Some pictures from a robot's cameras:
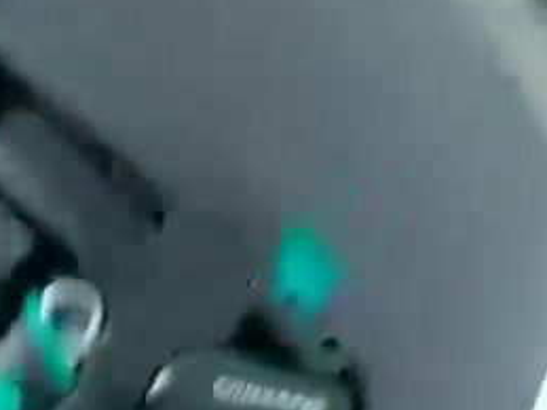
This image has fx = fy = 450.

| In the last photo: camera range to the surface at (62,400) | 12.2 centimeters |
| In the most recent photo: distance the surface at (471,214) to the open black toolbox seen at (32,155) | 30.0 centimeters |
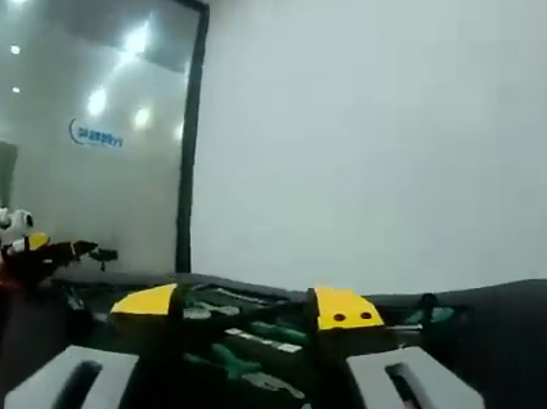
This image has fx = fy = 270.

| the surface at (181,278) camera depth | 88.5 centimeters |
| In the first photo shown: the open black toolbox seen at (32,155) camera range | 13.4 centimeters |
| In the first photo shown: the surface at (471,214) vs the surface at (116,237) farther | the surface at (471,214) |
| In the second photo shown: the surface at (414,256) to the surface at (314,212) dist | 30.3 centimeters |
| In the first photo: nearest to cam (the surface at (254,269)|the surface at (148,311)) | the surface at (148,311) |
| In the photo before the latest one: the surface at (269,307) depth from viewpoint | 17.0 centimeters |
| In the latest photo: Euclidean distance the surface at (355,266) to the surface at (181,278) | 57.6 centimeters |
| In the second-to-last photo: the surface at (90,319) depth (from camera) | 13.4 centimeters |
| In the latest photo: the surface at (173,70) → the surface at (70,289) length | 117.9 centimeters |
